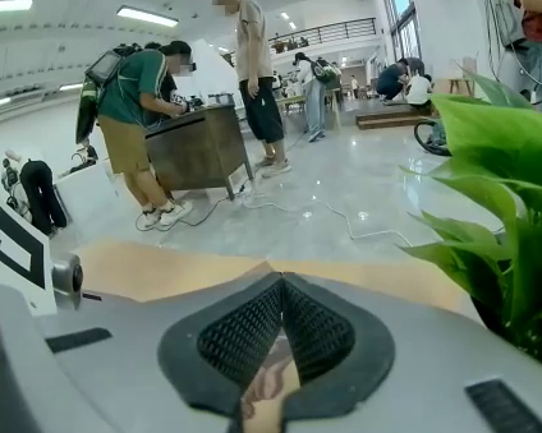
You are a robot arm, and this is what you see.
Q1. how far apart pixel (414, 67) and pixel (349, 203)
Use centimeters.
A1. Just about 462.1 cm.

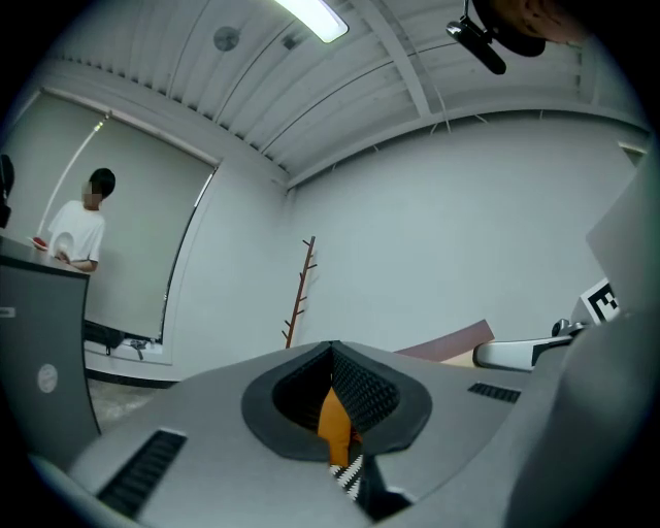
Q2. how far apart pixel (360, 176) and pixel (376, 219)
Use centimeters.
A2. Just about 62.8 cm.

